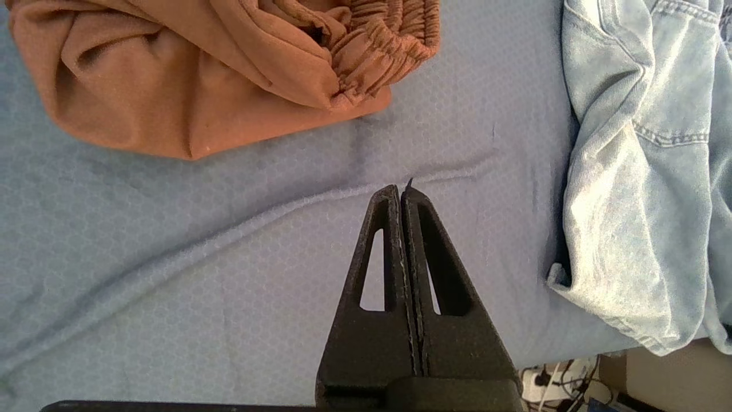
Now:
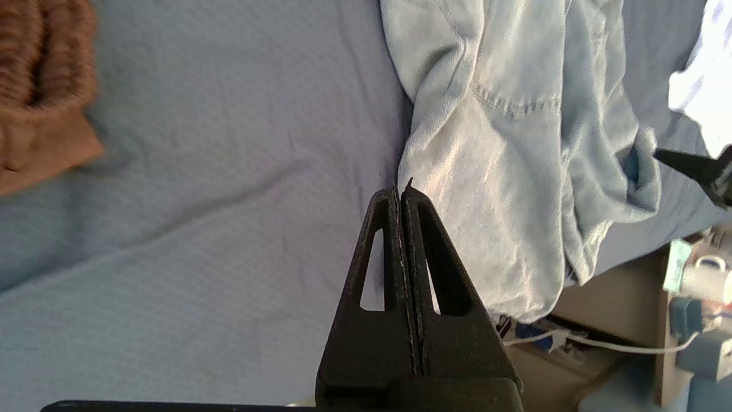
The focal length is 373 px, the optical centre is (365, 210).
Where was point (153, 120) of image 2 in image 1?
[411, 94]
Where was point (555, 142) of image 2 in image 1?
[704, 170]
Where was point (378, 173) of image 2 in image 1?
[550, 172]
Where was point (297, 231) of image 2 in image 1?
[488, 207]
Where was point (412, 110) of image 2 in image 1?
[578, 126]
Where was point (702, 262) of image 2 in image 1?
out of view
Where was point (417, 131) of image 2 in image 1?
[592, 138]
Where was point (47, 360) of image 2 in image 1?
[315, 264]
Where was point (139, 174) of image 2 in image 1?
[397, 132]
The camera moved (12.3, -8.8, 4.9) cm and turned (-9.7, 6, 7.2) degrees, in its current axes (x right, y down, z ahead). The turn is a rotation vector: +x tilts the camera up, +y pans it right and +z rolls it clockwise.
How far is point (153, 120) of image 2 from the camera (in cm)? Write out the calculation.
In image 1: (411, 94)
Lens distortion: small
Corrected for the turn = (411, 94) rotated by (9.7, -6, -7.2) degrees = (354, 18)
Parallax in x = 354 - 153 = 201 px
Pixels from centre = 354 - 365 = -11 px
Depth = (focal length * move right - pixels from centre * move ahead) / parallax = (373 * 12.3 - (-11) * 4.9) / 201 = (4587.9 - (-53.9)) / 201 = 4641.8 / 201 = 23.1 cm
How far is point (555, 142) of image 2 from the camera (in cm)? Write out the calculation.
In image 1: (704, 170)
Lens distortion: small
Corrected for the turn = (704, 170) rotated by (9.7, -6, -7.2) degrees = (640, 72)
Parallax in x = 640 - 555 = 85 px
Pixels from centre = 640 - 365 = 275 px
Depth = (focal length * move right - pixels from centre * move ahead) / parallax = (373 * 12.3 - 275 * 4.9) / 85 = (4587.9 - 1347.5) / 85 = 3240.4 / 85 = 38.1 cm
